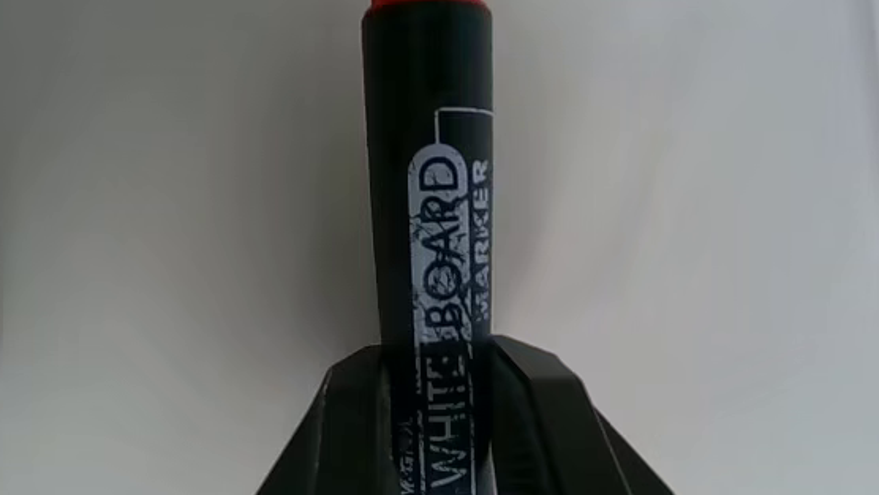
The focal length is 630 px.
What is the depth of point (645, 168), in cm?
11.1
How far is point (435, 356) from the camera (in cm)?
8.6
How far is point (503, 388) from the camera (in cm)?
8.4
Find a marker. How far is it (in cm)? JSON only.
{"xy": [427, 24], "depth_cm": 7.7}
